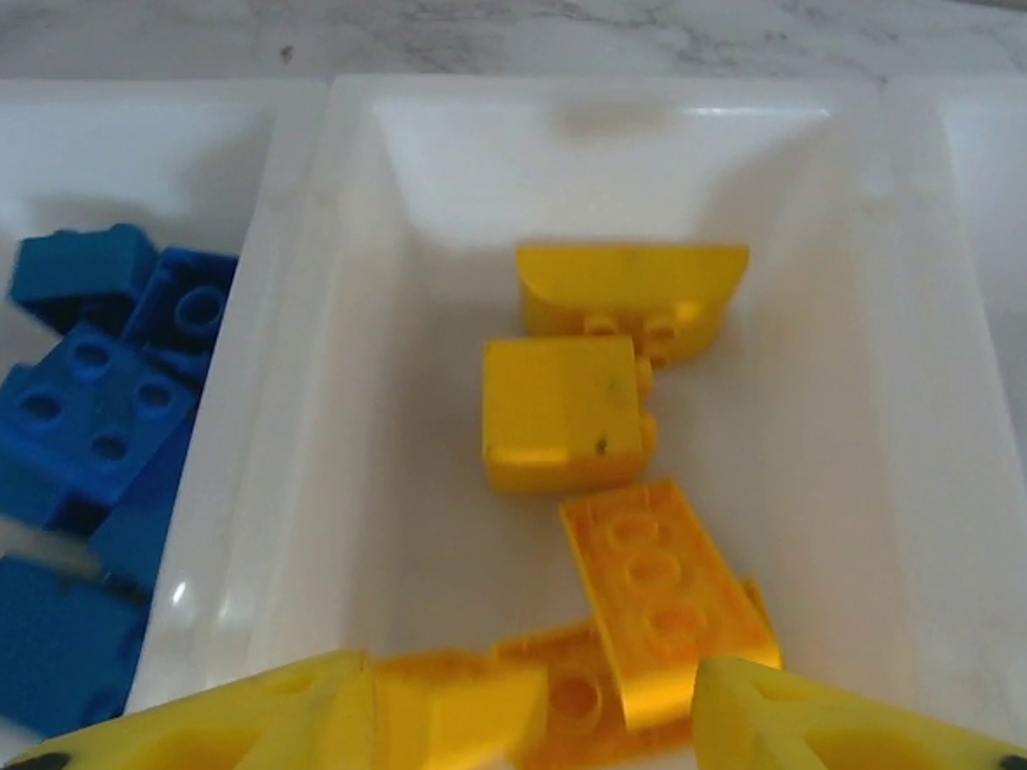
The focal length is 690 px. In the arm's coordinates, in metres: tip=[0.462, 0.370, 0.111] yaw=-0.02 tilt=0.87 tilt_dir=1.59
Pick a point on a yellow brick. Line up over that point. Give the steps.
Yellow brick: pixel (673, 606)
Where the gripper would land: (548, 708)
Gap right in the picture ≈ 0.026 m
Gap up in the picture ≈ 0.020 m
Picture right, in the arm's axes = (cos(yaw), sin(yaw)) = (cos(-0.02), sin(-0.02)) = (1.000, -0.020)
Picture up, in the arm's axes = (-sin(yaw), cos(yaw)) = (0.020, 1.000)
Move = gap right × picture right + gap up × picture up = 0.026 × (1.000, -0.020) + 0.020 × (0.020, 1.000) = (0.026, 0.019) m
Goal = tip + move = (0.462, 0.370) + (0.026, 0.019) = (0.488, 0.389) m
Length of the move = √(0.026² + 0.019²) = 0.032 m
Lined up before moving (within 0.02 m)? 0.032 ≥ 0.02, so no
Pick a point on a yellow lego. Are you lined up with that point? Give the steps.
Yellow lego: pixel (568, 426)
Where the gripper would land: (548, 708)
Gap right in the picture ≈ 0.005 m
Gap up in the picture ≈ 0.064 m
Picture right, in the arm's axes = (cos(yaw), sin(yaw)) = (cos(-0.02), sin(-0.02)) = (1.000, -0.020)
Picture up, in the arm's axes = (-sin(yaw), cos(yaw)) = (0.020, 1.000)
Move = gap right × picture right + gap up × picture up = 0.005 × (1.000, -0.020) + 0.064 × (0.020, 1.000) = (0.006, 0.064) m
Goal = tip + move = (0.462, 0.370) + (0.006, 0.064) = (0.468, 0.434) m
Length of the move = √(0.006² + 0.064²) = 0.064 m
Lined up (within 0.02 m)? 0.064 ≥ 0.02, so no
